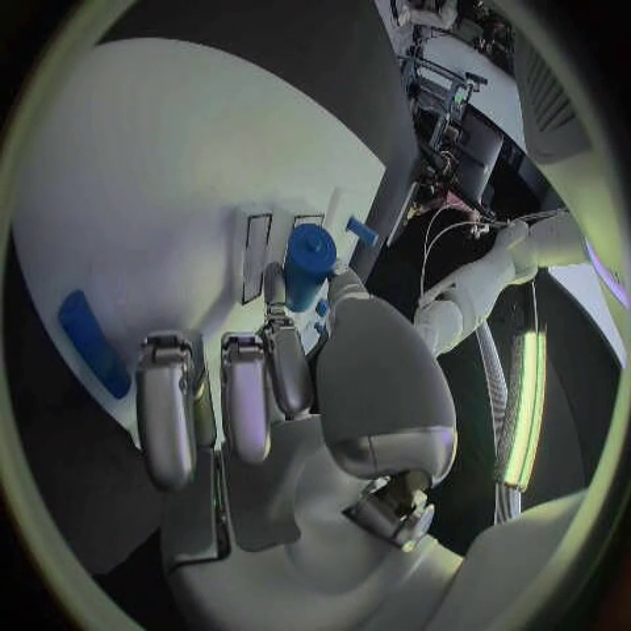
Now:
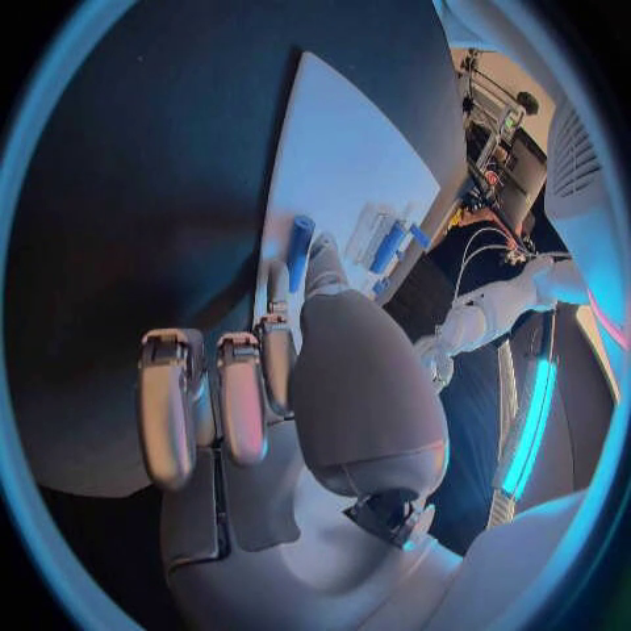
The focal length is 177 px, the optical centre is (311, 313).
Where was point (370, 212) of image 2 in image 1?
[241, 219]
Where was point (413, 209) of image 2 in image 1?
[342, 200]
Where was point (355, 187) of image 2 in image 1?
[181, 188]
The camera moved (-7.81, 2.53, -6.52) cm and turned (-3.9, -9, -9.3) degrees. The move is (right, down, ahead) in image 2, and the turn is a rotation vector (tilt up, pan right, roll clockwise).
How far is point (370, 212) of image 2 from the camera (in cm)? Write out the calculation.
Same point in image 1: (241, 219)
Lens distortion: too large to triangulate
Estimated depth ≈ 16.3 cm
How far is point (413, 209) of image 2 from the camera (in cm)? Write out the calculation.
Same point in image 1: (342, 200)
Lens distortion: too large to triangulate
Estimated depth ≈ 24.8 cm
